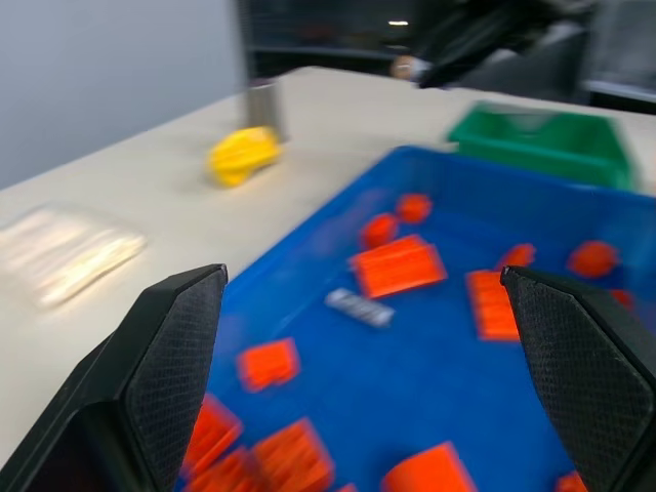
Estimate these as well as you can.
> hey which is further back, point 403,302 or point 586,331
Point 403,302
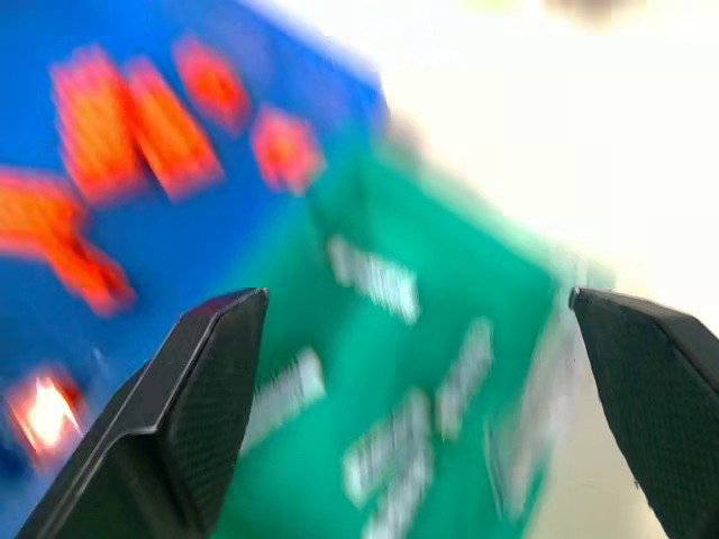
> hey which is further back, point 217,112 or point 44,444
Point 217,112
